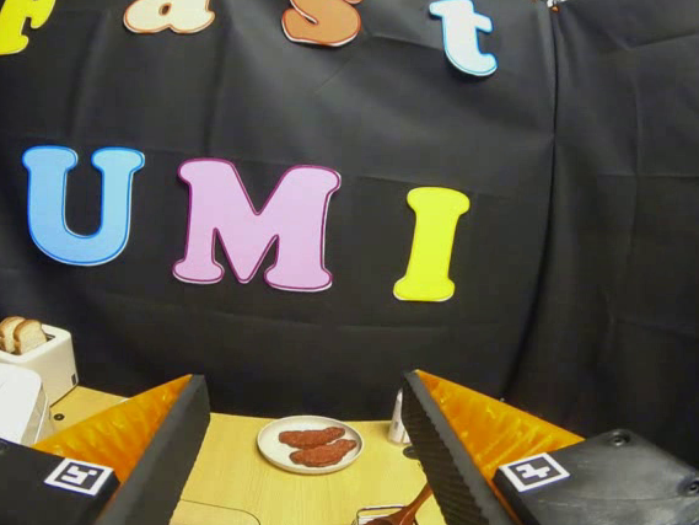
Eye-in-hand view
(1) Estimate the distance from the camera to point (x=409, y=39). [inches] Number only.
Solution: 33.7
(2) what is distance of point (x=493, y=70) to the camera
[inches] Number only.
Solution: 35.9
(3) Which one is deeper in the image, point (x=519, y=157) or point (x=236, y=94)?
Solution: point (x=519, y=157)
(4) From the camera, how far is point (x=533, y=321) in inches? Number only.
Solution: 40.2
